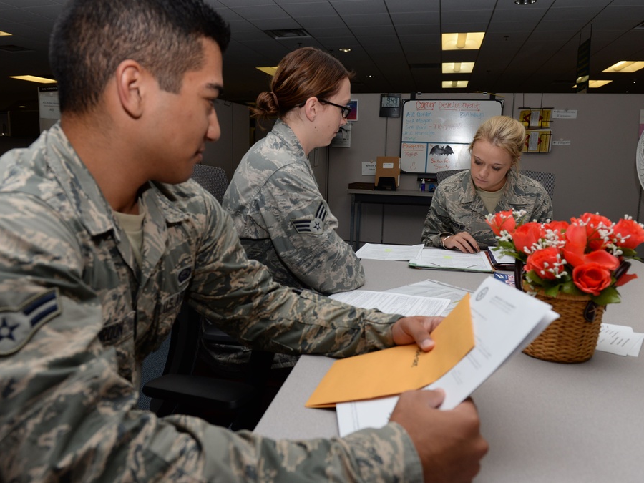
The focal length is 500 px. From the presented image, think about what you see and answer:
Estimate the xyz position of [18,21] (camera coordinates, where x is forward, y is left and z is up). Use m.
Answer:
(5.92, 3.67, 2.66)

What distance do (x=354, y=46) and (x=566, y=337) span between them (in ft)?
22.5

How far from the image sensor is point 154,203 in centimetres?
83

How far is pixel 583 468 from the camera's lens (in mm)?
604

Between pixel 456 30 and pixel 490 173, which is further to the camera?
pixel 456 30

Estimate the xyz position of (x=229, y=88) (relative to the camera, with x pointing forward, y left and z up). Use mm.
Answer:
(10693, 2008, 3317)

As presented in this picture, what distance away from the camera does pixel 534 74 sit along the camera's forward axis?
28.8 ft

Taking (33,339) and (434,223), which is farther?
(434,223)

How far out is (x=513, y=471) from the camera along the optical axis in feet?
1.95

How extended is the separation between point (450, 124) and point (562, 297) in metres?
3.74

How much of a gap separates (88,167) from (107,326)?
23cm

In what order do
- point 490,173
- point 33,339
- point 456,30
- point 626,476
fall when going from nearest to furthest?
point 33,339, point 626,476, point 490,173, point 456,30

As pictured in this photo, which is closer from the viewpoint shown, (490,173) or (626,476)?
(626,476)

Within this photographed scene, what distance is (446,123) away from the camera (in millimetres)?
4344

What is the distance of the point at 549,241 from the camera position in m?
0.89

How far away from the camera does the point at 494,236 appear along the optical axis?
2.11 m

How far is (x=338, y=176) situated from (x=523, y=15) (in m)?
2.90

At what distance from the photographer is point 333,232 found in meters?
1.39

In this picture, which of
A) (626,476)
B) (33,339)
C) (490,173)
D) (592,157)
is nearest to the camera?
(33,339)

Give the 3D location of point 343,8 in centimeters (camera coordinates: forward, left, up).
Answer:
(536, -23, 252)

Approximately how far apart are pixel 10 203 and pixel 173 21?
0.35 meters

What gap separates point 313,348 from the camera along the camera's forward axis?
0.91 meters

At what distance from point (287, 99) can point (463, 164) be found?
10.6 ft
